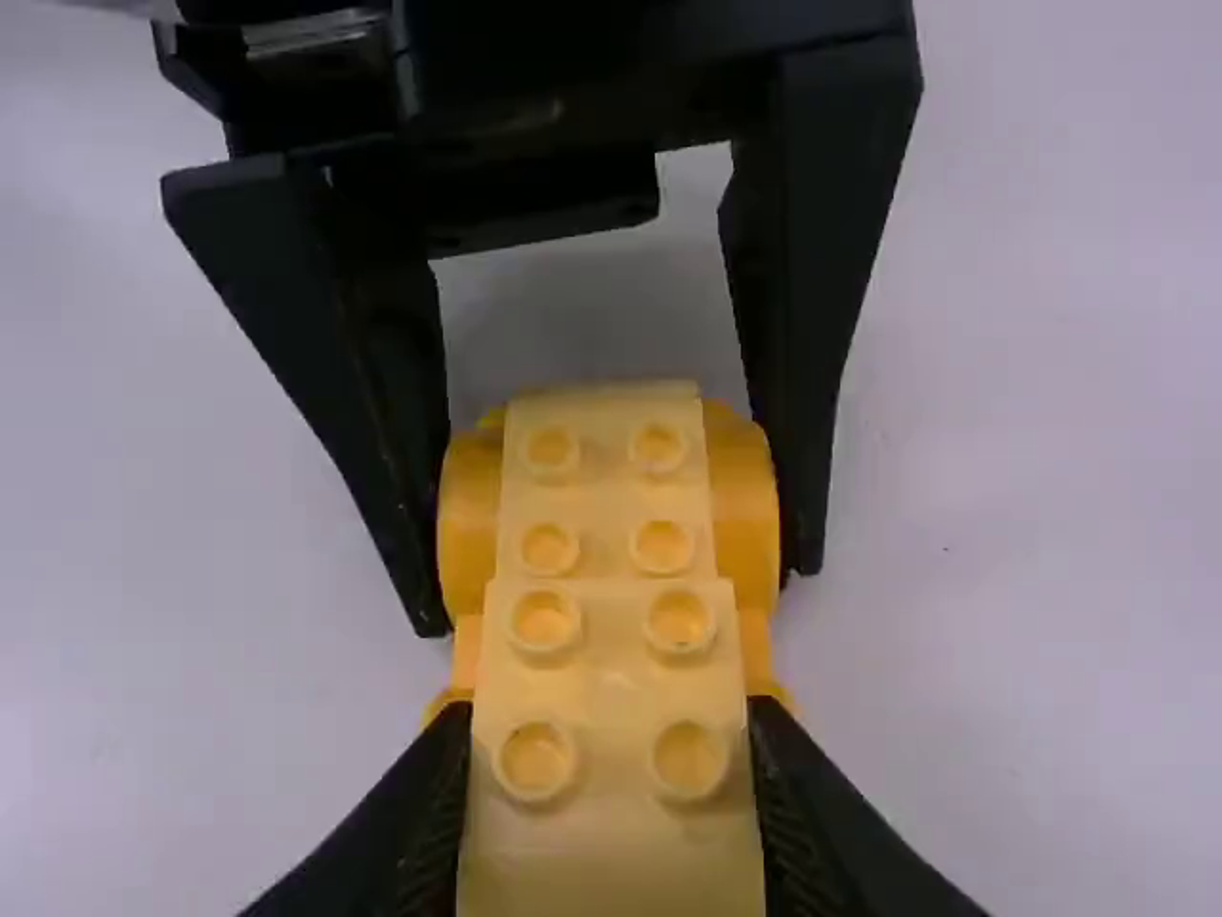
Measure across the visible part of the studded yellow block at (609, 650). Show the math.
True span ≈ 4.6 cm
Endpoints: (455, 650), (768, 650)
Span in pixels = 768 - 455 = 313 px
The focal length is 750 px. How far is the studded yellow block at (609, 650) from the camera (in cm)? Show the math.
Depth = focal length × true span / span in pixels = 750 × 4.6 / 313 = 11.0 cm
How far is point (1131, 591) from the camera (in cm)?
14.1
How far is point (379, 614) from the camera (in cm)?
14.5
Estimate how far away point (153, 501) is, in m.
0.160
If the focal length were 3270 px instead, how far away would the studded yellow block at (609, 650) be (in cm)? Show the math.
Depth = focal length × true span / span in pixels = 3270 × 4.6 / 313 = 48.1 cm
